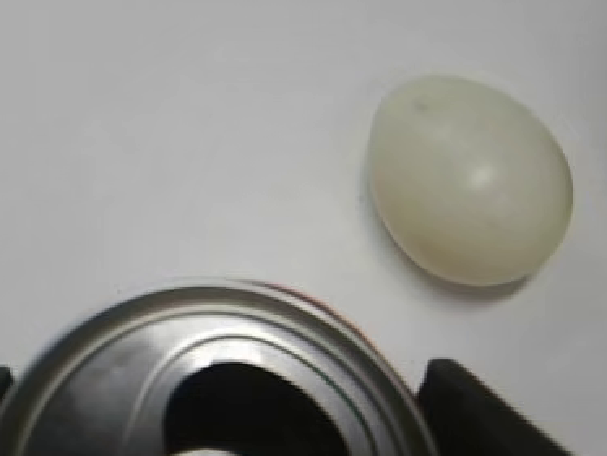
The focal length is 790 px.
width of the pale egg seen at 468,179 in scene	4.6 cm
